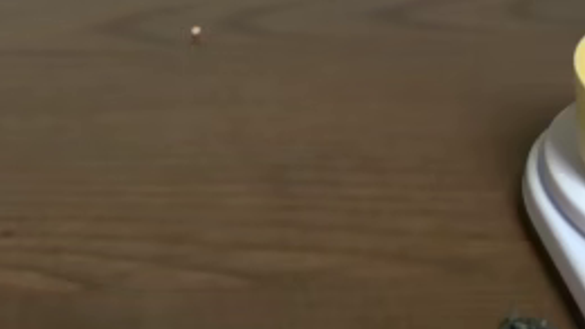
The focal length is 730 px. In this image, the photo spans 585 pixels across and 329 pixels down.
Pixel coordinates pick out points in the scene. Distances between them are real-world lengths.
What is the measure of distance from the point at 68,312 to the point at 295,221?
116mm

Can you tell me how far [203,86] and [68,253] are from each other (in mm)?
157

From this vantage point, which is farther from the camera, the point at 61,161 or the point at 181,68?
the point at 181,68

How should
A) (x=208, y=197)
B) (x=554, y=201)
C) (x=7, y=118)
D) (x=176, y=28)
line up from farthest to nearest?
(x=176, y=28)
(x=7, y=118)
(x=208, y=197)
(x=554, y=201)

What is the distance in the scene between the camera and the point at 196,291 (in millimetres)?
318

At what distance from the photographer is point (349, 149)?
0.41m

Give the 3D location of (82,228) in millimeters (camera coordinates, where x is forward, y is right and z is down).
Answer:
(341, -101, 31)

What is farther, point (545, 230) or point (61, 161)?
point (61, 161)

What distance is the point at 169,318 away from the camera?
1.001 feet

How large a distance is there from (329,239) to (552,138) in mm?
110

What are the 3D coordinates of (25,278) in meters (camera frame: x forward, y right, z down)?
(0.313, -0.118, 0.051)

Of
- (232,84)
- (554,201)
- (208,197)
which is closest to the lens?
(554,201)

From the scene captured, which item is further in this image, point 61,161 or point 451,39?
point 451,39

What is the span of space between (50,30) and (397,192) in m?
0.27

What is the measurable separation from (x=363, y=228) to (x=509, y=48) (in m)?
0.21

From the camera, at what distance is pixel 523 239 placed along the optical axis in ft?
1.19

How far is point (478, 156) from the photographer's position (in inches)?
16.14

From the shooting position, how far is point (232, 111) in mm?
430

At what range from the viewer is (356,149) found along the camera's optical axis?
0.41 meters

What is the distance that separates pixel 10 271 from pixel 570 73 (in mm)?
356

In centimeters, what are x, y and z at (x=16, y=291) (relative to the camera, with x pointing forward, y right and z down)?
(30.7, -12.0, 5.6)

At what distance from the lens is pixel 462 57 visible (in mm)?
496

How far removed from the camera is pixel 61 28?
501mm
